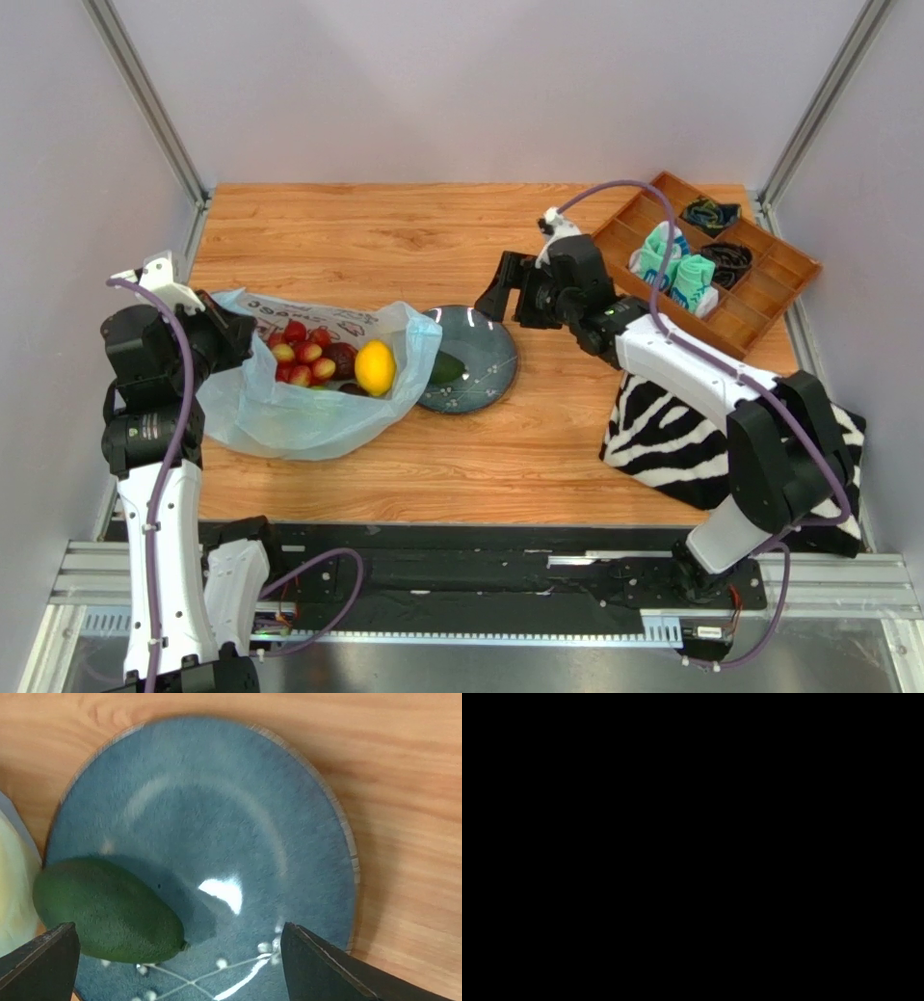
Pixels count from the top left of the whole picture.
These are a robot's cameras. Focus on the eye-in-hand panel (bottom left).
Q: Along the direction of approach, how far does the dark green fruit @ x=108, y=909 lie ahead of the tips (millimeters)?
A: Approx. 58mm.
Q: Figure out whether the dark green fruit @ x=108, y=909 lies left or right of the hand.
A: Left.
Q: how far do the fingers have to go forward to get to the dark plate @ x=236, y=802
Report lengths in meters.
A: Approx. 0.11m.
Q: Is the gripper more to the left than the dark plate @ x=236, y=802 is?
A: Yep.
